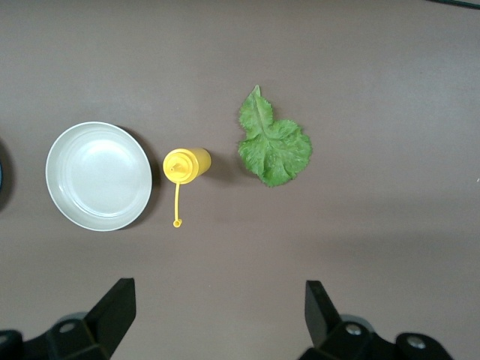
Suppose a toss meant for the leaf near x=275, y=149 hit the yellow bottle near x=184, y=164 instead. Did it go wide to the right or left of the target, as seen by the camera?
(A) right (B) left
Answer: (B)
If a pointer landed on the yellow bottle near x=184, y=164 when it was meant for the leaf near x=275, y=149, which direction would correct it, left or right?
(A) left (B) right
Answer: (B)
